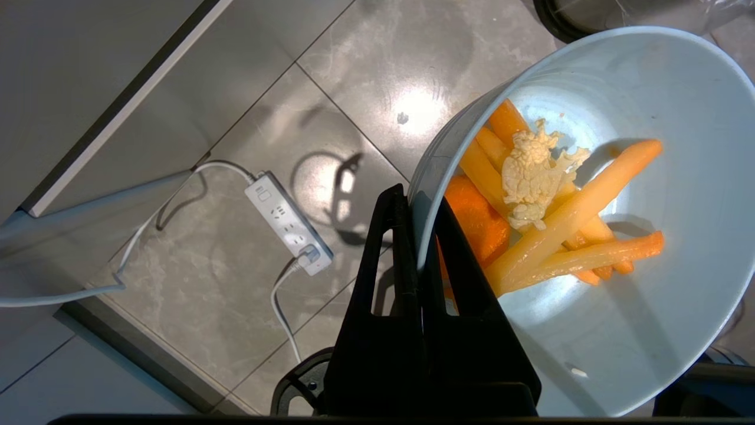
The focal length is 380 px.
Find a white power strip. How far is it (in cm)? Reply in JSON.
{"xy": [287, 222], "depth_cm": 72.1}
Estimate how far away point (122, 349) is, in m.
0.81
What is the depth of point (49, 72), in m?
0.19
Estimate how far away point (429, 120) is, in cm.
71.6
